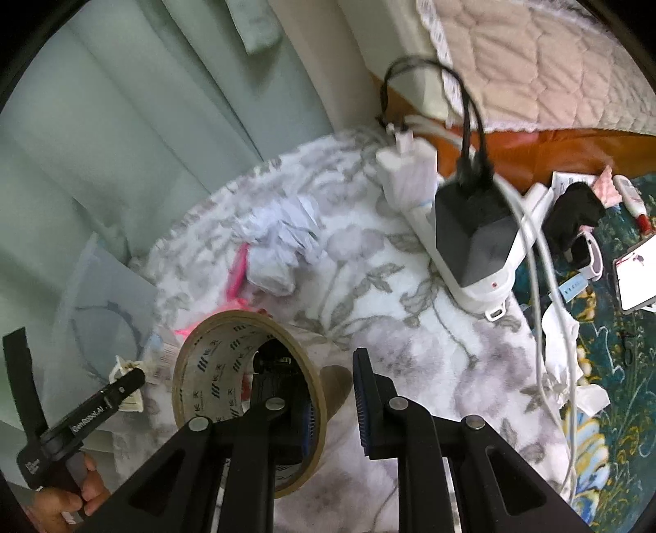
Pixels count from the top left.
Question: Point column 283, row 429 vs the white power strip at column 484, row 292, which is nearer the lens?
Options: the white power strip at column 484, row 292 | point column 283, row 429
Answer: point column 283, row 429

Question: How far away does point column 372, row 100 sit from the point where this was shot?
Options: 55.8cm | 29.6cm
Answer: 29.6cm

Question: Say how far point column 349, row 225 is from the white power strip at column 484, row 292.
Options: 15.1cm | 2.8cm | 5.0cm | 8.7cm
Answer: 15.1cm

